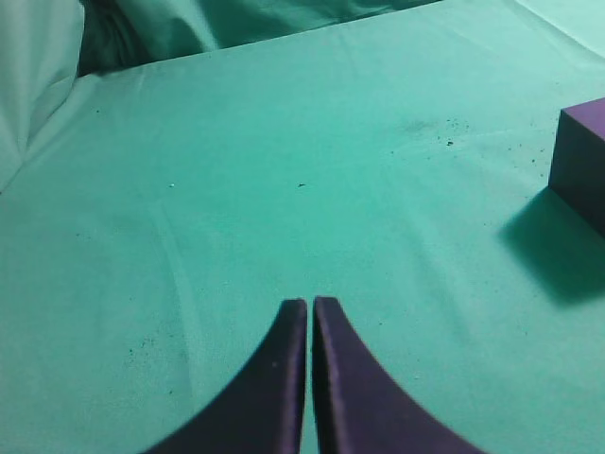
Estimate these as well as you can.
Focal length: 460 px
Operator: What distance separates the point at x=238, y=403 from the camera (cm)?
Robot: 7.2 centimeters
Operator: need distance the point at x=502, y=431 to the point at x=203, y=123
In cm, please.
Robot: 41.6 centimeters
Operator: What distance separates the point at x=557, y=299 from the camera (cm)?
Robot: 26.8 centimeters
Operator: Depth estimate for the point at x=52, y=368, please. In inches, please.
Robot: 11.9 inches
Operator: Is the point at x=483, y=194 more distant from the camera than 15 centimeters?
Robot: yes
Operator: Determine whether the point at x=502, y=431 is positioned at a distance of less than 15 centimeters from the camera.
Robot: no
